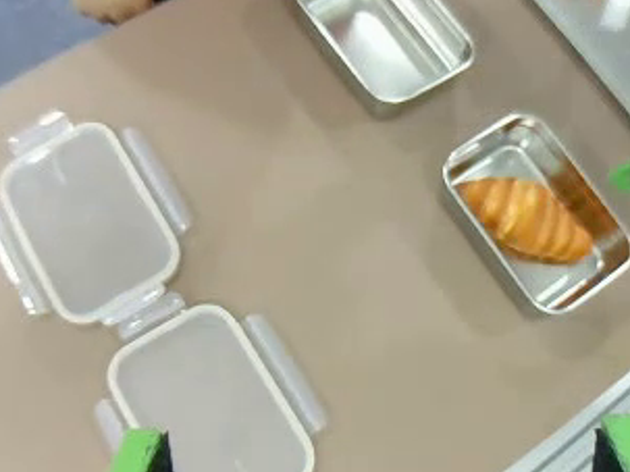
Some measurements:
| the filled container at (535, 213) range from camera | 27.2 inches. |
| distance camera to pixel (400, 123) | 30.1 inches. |
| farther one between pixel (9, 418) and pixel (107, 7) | Pixel (107, 7). |
